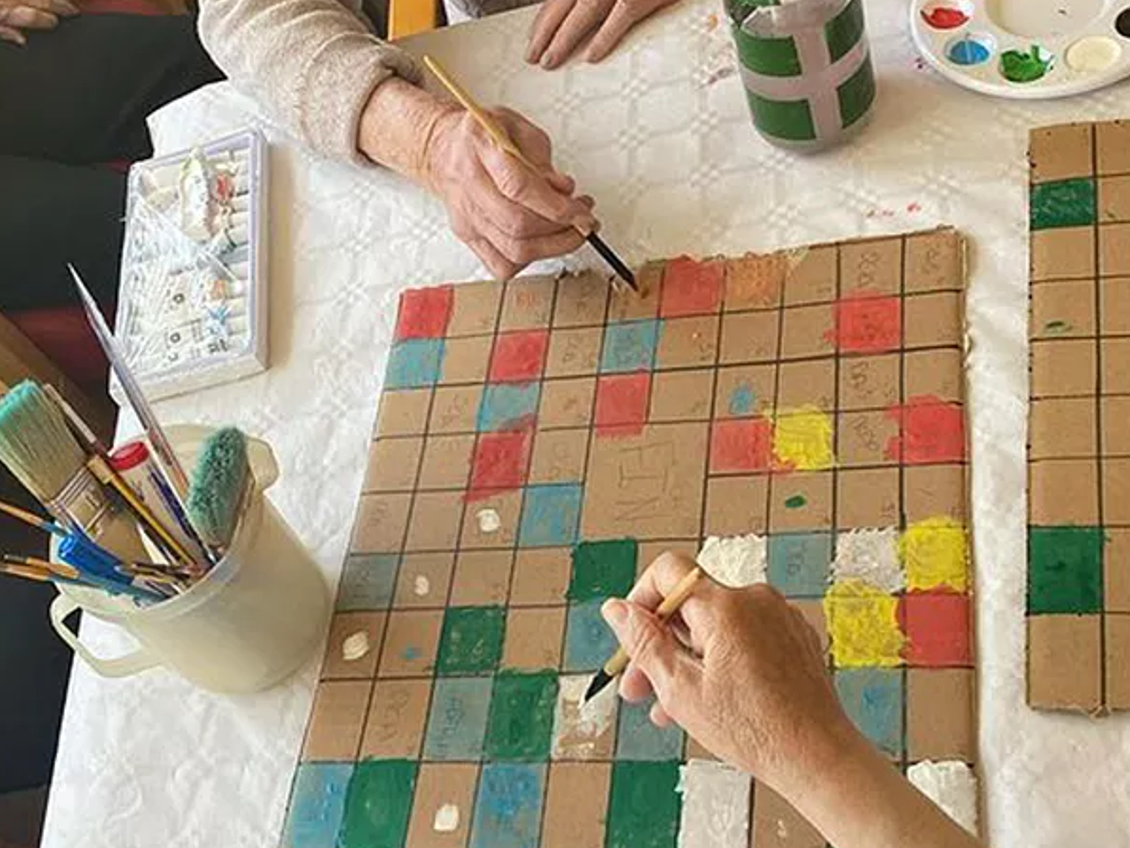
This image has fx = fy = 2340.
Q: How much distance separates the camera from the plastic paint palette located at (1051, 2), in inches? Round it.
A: about 54 in
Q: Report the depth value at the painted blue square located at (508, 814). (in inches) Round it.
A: about 46 in
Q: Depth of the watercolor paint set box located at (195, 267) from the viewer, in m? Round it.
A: about 1.47 m
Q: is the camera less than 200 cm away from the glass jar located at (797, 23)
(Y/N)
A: Y
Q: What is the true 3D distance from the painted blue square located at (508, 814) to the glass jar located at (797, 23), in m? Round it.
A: about 0.46 m
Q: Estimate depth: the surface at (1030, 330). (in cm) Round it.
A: about 123 cm
